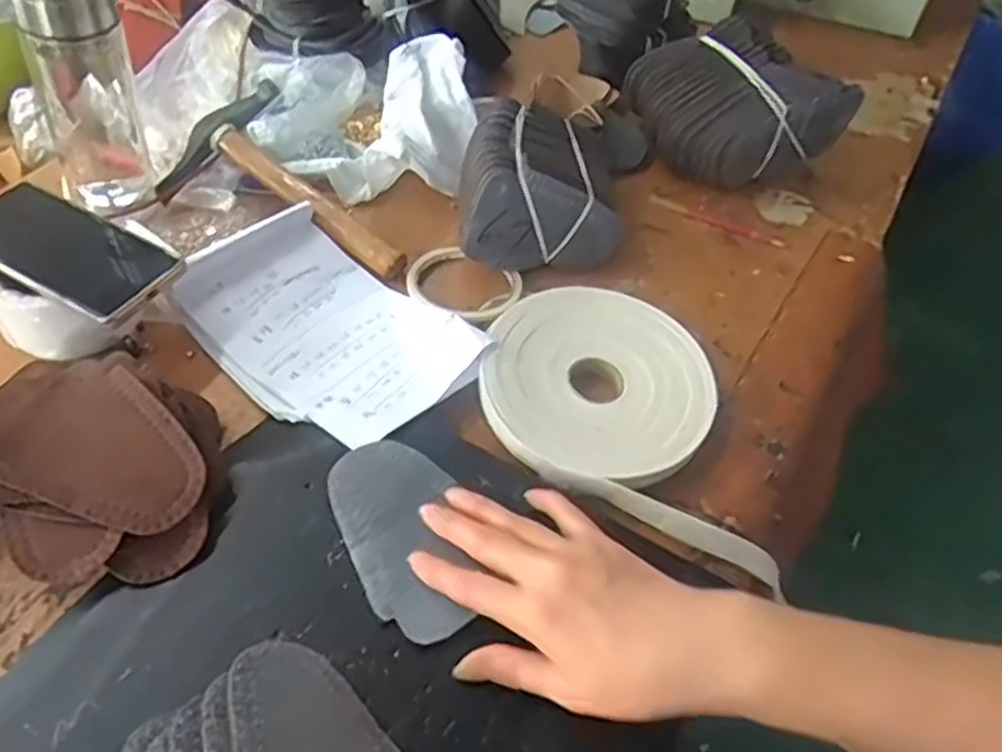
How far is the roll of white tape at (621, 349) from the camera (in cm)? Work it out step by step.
Opposite edges: (478, 389), (718, 390)
True size ≈ 16.8 cm
Apparent size = √((718 - 478)² + (390 - 389)²) = 240 px
Focal length ≈ 770 px
Depth = focal length × true size / apparent size = 770 × 16.8 / 240 = 53.9 cm
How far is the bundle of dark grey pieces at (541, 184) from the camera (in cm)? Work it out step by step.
Opposite edges: (516, 100), (516, 271)
True size ≈ 13.9 cm
Apparent size = 271 - 100 = 171 px
Depth = focal length × true size / apparent size = 770 × 13.9 / 171 = 62.6 cm
